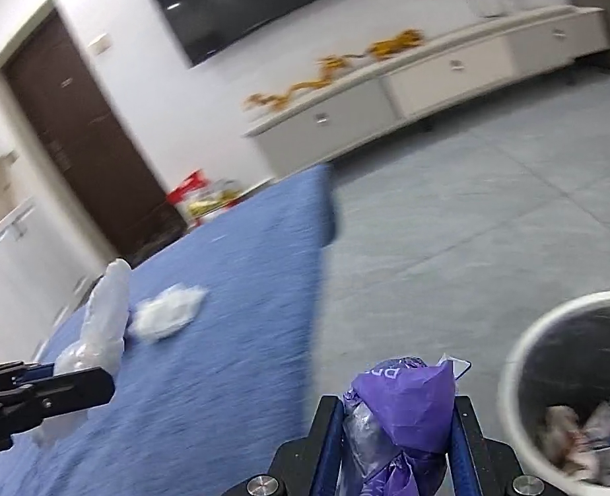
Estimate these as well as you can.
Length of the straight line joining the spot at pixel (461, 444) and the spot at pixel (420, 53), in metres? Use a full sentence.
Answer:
The distance separating the spot at pixel (461, 444) and the spot at pixel (420, 53) is roughly 1.78m.
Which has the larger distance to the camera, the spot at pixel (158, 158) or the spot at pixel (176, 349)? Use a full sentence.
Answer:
Between the spot at pixel (158, 158) and the spot at pixel (176, 349), the more distant from the lens is the spot at pixel (158, 158).
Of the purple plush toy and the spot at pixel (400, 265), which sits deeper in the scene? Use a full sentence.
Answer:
I don't see the purple plush toy anywhere in the frame.
